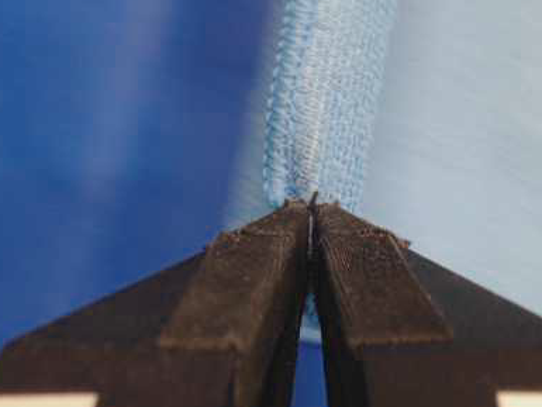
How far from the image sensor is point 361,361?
9.2 cm

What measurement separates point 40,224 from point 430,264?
0.409ft

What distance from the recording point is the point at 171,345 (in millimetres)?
94

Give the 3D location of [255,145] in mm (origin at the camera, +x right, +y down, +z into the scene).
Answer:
(-4, -14, 215)

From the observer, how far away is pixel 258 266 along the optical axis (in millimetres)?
122

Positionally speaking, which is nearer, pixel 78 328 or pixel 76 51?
pixel 78 328

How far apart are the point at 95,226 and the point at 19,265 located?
0.021 metres

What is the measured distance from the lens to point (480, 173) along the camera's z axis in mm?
202

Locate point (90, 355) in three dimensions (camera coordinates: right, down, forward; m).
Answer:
(-0.018, 0.015, 0.091)

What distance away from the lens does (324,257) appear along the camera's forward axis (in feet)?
0.440

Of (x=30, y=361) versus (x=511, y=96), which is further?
(x=511, y=96)

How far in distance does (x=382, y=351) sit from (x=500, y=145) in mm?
120

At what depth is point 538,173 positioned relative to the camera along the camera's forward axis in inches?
7.89

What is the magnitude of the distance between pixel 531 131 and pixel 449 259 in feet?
0.116

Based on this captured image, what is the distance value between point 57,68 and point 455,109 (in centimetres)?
10.0

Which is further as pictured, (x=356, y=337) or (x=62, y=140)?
(x=62, y=140)

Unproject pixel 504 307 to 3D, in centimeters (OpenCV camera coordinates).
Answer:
(2.7, 1.2, 10.4)

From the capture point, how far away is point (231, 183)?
0.214m

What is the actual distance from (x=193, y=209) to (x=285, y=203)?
55mm

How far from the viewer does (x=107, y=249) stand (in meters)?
0.216

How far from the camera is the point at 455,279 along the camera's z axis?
0.382ft
